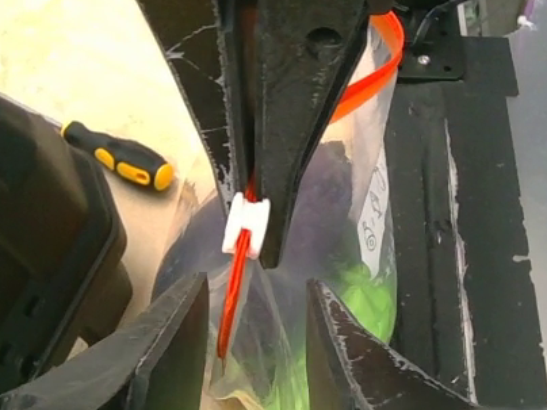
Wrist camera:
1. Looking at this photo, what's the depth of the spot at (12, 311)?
Seen from the camera, the spot at (12, 311) lies at a depth of 27.3 centimetres.
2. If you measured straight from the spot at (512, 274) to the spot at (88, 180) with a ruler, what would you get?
The distance from the spot at (512, 274) to the spot at (88, 180) is 28.5 centimetres.
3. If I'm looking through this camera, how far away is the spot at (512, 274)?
The spot at (512, 274) sits 40.2 centimetres from the camera.
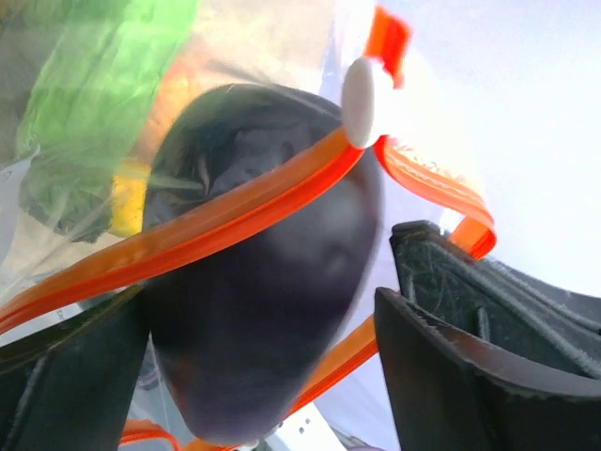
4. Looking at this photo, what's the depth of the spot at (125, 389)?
Seen from the camera, the spot at (125, 389) lies at a depth of 11.9 centimetres.
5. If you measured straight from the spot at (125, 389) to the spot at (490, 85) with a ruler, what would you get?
The distance from the spot at (125, 389) to the spot at (490, 85) is 53.3 centimetres.
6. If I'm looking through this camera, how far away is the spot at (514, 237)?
The spot at (514, 237) sits 51.4 centimetres from the camera.
